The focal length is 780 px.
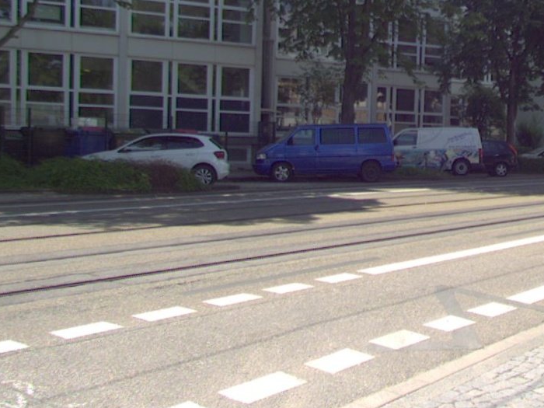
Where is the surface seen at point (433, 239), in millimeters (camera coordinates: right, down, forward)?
(2516, 551, 11898)

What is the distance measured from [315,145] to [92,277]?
17.7 metres

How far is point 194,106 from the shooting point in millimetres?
32856

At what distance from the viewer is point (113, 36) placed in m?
33.3

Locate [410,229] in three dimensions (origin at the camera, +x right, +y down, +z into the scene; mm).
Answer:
(2384, 433, 13132)

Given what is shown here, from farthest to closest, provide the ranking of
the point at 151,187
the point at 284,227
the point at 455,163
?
1. the point at 455,163
2. the point at 151,187
3. the point at 284,227

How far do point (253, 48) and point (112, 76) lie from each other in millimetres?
5857

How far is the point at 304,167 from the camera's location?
25318 millimetres

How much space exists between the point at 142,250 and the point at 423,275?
12.2 ft

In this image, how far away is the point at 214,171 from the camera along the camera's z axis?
21.0 metres

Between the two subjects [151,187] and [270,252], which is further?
[151,187]

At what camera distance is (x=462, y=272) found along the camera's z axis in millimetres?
8865

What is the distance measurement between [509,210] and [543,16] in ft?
60.6

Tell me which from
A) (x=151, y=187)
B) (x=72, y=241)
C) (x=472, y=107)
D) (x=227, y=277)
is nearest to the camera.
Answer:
(x=227, y=277)

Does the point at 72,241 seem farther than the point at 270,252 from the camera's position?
Yes

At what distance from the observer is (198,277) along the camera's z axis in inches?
324

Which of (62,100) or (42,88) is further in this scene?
(42,88)

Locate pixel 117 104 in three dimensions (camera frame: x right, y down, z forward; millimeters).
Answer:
(-5903, -3824, 31824)

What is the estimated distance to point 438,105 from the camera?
4332 cm

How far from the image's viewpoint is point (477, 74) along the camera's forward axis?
34.9 m

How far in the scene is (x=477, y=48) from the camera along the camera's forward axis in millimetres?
34878

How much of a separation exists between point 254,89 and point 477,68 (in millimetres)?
10286

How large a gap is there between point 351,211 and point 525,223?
145 inches
